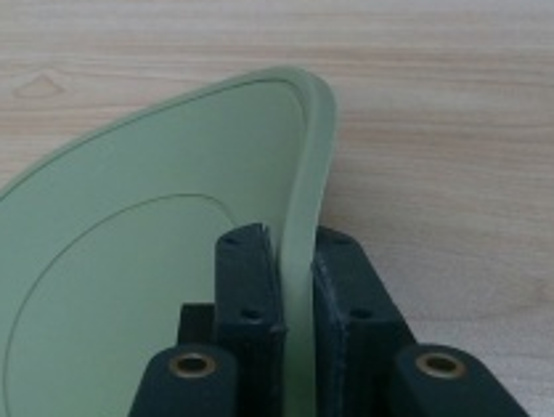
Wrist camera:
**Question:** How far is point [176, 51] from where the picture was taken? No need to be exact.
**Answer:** 21 cm.

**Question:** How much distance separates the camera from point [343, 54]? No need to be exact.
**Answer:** 20 cm.

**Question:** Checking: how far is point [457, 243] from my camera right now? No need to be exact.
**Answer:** 16 cm.

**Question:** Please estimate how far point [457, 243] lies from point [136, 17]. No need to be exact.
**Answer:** 15 cm.

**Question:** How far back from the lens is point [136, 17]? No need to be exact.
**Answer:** 23 cm.

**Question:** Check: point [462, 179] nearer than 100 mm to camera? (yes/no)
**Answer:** No.

